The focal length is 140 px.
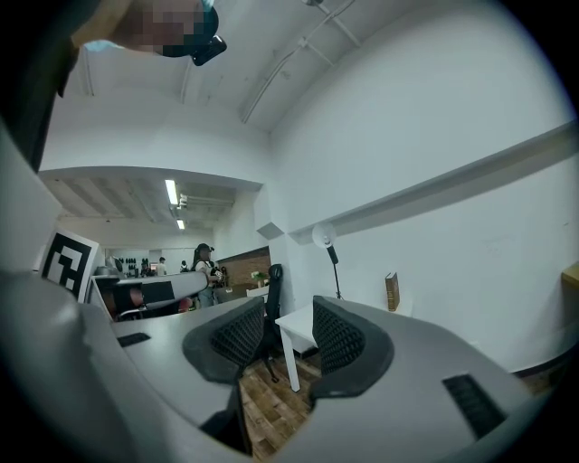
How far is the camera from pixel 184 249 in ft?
18.20

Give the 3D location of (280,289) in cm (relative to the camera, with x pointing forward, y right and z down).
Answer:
(133.3, -9.7, 61.3)

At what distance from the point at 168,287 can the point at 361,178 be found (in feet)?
3.54

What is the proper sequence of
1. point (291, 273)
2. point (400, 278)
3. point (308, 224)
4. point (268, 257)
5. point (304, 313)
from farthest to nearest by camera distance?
1. point (268, 257)
2. point (291, 273)
3. point (308, 224)
4. point (304, 313)
5. point (400, 278)

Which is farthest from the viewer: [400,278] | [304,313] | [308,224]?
[308,224]

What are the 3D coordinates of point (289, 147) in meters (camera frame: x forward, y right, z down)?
(1.523, 0.006, -1.007)

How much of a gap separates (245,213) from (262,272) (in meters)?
1.27

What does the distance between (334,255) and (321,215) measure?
0.41 meters

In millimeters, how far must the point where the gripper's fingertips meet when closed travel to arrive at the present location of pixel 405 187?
929

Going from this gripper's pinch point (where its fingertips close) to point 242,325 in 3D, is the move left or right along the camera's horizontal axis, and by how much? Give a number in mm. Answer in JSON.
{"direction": "left", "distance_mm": 23}

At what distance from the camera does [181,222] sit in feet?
15.17

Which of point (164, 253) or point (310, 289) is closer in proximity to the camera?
point (310, 289)

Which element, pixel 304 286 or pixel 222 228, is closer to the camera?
pixel 304 286

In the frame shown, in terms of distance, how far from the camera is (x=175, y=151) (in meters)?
1.06

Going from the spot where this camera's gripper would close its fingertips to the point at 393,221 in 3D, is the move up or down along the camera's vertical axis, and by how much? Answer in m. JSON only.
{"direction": "up", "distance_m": 0.118}

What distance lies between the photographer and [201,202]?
3.15 metres

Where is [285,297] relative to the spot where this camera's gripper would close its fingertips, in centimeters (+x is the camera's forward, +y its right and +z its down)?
(137.5, -4.0, 72.0)

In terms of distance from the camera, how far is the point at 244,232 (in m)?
2.83

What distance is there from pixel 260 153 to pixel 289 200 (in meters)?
0.85

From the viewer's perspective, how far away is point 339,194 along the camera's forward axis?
1.02 metres

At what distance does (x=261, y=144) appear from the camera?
1768 millimetres

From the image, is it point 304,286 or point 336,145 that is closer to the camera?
point 336,145

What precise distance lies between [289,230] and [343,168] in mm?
838

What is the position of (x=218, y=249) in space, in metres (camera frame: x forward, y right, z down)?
(5.330, -2.977, 0.799)

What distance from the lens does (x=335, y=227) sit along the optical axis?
4.067ft

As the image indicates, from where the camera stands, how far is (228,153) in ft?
4.70

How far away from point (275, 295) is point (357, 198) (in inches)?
46.21
